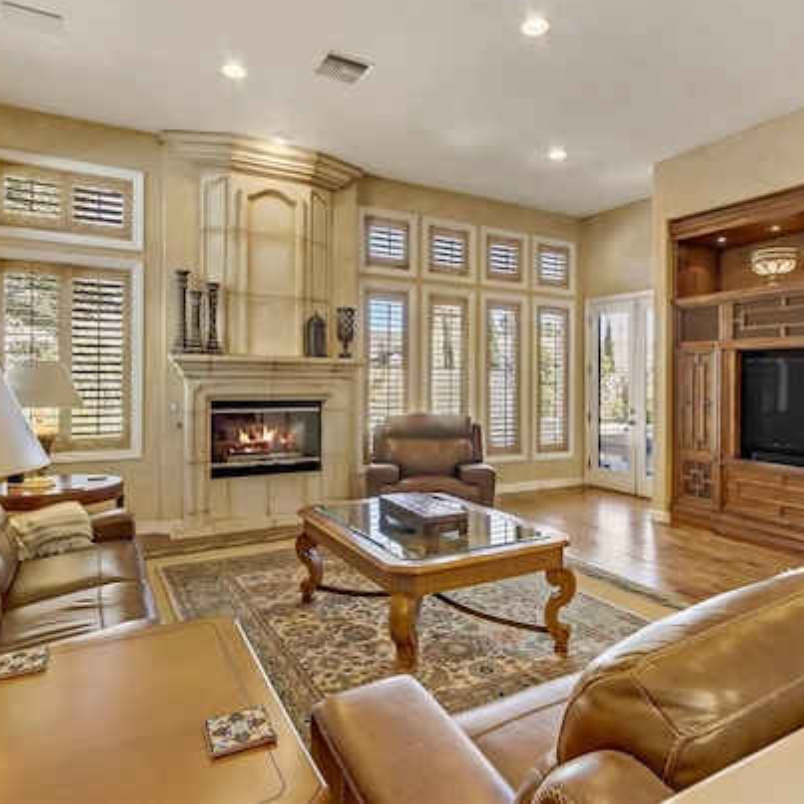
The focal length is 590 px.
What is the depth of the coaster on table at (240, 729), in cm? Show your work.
Edges: (206, 740), (272, 723)
Physical size ≈ 12.4 cm
Size in pixels = √((272 − 206)² + (740 − 723)²) = 68 px
Depth = focal length × physical size ÷ size in pixels = 590 × 12.4 ÷ 68 = 107.6 cm
